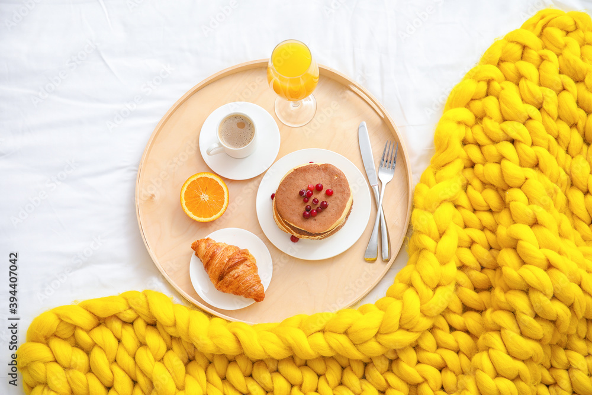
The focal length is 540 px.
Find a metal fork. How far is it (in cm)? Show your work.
Position in the image: (384, 180)
Edge pixels: (370, 260), (392, 142)
Size in pixels = √((392 − 370)² + (260 − 142)²) = 120 px
Actual size ≈ 19.0 cm
Depth = focal length × actual size ÷ size in pixels = 540 × 19.0 ÷ 120 = 85.5 cm
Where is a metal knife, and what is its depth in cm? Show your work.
Position in the image: (374, 185)
Edge pixels: (362, 121), (386, 261)
Size in pixels = √((386 − 362)² + (261 − 121)²) = 142 px
Actual size ≈ 22.5 cm
Depth = focal length × actual size ÷ size in pixels = 540 × 22.5 ÷ 142 = 85.6 cm
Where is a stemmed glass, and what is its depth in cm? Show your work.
Position in the image: (293, 82)
Edge pixels: (289, 39), (297, 126)
Size in pixels = √((297 − 289)² + (126 − 39)²) = 87 px
Actual size ≈ 13.0 cm
Depth = focal length × actual size ÷ size in pixels = 540 × 13.0 ÷ 87 = 80.7 cm
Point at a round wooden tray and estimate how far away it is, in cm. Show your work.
Position in the image: (242, 214)
Edge pixels: (138, 176), (410, 209)
Size in pixels = √((410 − 138)² + (209 − 176)²) = 274 px
Actual size ≈ 43.6 cm
Depth = focal length × actual size ÷ size in pixels = 540 × 43.6 ÷ 274 = 85.9 cm
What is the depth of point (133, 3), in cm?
96.0
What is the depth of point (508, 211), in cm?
79.2
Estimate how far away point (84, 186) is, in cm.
90.5
